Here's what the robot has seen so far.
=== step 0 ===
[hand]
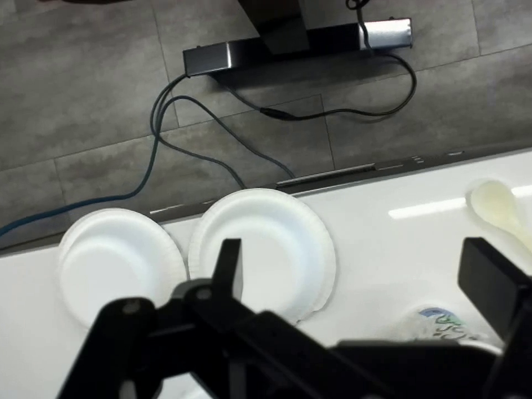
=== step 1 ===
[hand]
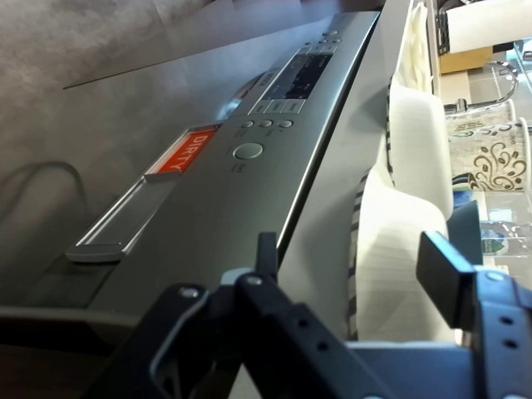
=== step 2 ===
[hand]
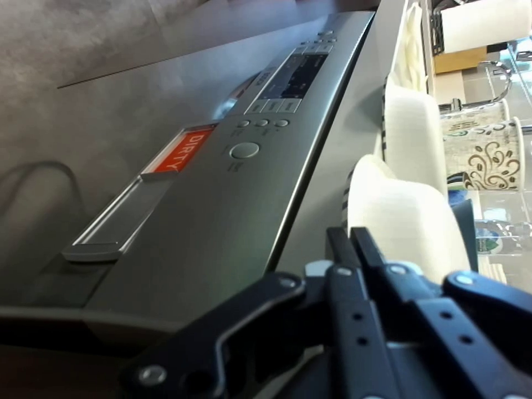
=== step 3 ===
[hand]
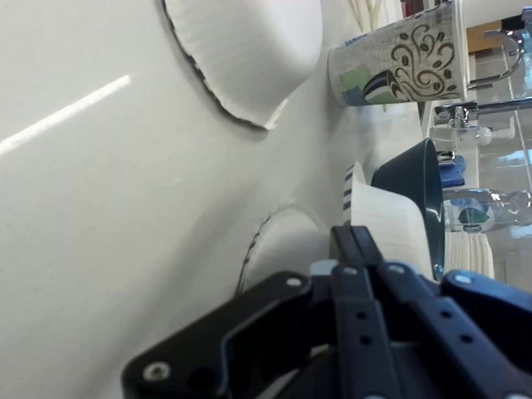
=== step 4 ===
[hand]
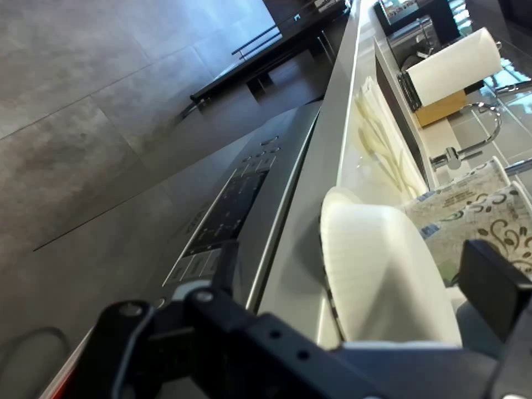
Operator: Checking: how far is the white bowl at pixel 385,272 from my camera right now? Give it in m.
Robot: 0.20 metres.
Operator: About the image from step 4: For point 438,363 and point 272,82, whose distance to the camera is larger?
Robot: Point 272,82.
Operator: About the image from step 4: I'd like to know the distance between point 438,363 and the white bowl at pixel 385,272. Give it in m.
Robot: 0.12 metres.
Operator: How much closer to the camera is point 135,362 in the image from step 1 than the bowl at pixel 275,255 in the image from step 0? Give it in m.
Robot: 0.29 metres.
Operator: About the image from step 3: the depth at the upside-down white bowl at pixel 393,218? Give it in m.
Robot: 0.20 metres.
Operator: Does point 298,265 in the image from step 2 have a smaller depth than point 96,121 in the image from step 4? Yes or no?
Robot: Yes.
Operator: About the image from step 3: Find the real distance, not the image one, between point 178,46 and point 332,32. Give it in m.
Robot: 0.25 metres.
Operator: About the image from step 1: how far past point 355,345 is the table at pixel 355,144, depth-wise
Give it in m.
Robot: 0.18 metres.
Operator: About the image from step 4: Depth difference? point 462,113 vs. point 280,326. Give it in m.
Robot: 1.55 metres.
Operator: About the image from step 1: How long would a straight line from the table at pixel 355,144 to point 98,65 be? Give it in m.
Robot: 0.98 metres.
